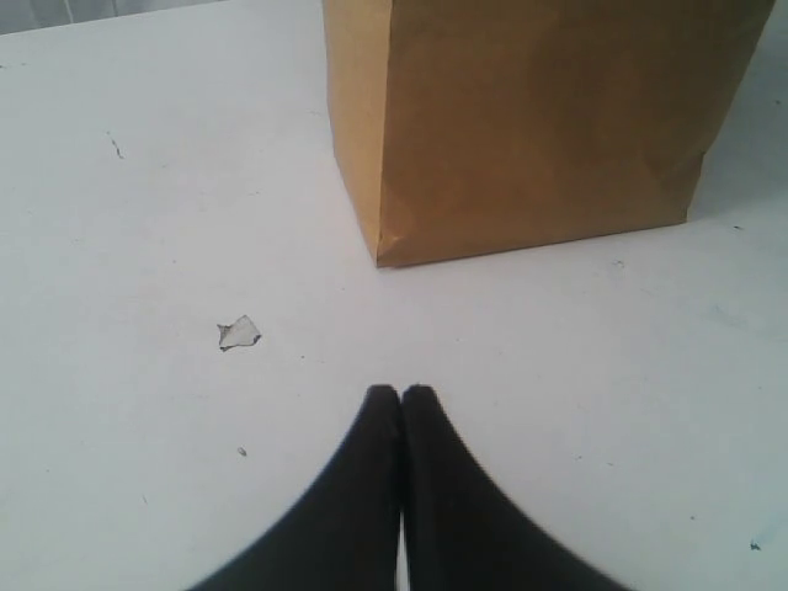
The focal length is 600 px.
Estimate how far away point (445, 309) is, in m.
0.323
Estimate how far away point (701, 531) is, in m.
0.233
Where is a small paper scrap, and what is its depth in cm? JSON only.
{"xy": [238, 333], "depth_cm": 30.6}
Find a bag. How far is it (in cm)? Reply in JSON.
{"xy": [530, 124], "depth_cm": 30.1}
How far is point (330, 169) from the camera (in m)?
0.422
